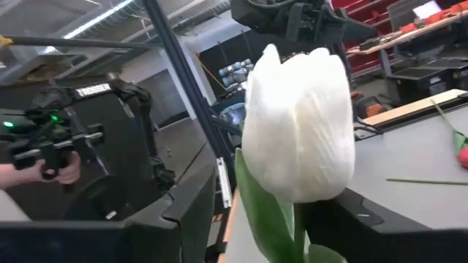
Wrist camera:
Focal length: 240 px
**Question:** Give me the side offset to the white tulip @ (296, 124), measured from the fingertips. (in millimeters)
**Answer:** 7 mm to the right

